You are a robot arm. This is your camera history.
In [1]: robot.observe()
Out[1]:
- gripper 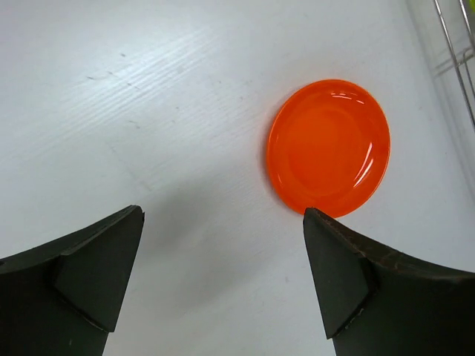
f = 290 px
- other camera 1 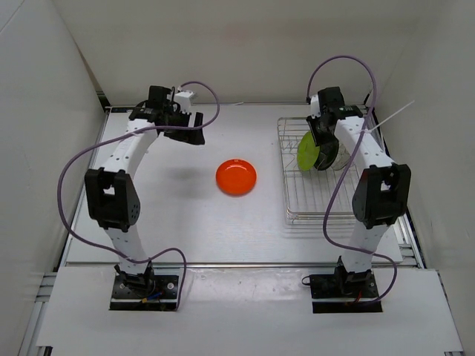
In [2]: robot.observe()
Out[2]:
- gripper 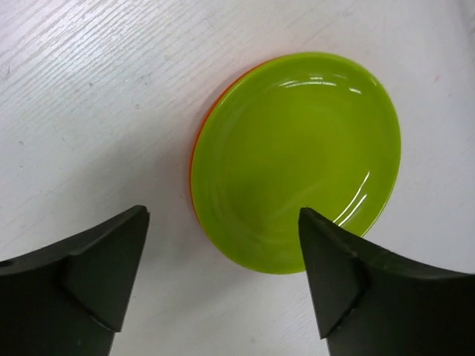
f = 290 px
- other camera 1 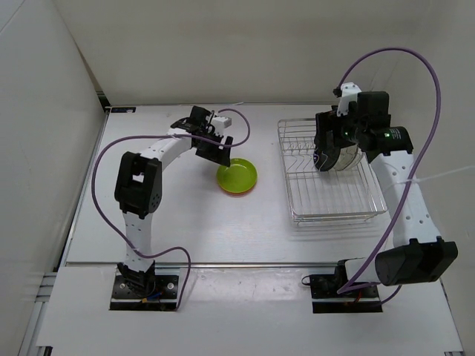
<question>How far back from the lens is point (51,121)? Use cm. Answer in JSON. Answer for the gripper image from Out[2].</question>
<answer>{"estimate_cm": 16.0}</answer>
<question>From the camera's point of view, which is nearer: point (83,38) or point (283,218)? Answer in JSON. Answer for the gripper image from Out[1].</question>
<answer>{"estimate": "point (83,38)"}</answer>
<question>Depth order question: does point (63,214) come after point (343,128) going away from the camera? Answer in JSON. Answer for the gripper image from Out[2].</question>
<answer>{"estimate": false}</answer>
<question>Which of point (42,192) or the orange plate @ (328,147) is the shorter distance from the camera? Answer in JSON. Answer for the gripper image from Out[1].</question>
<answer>{"estimate": "point (42,192)"}</answer>
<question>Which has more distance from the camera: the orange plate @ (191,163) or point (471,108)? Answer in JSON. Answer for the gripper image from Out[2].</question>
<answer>{"estimate": "point (471,108)"}</answer>
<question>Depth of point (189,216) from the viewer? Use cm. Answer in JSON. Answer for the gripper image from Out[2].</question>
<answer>{"estimate_cm": 20.1}</answer>
